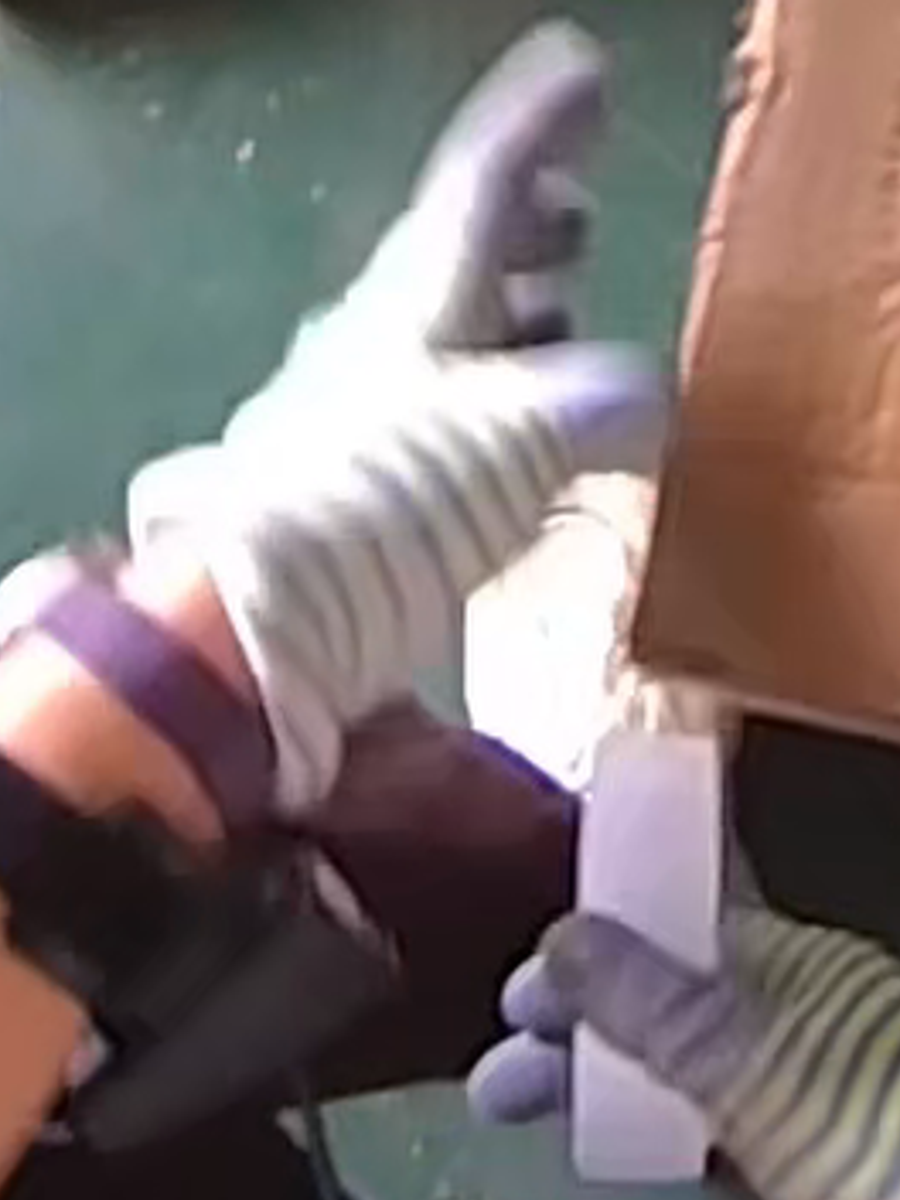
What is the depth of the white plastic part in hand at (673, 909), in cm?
56.1
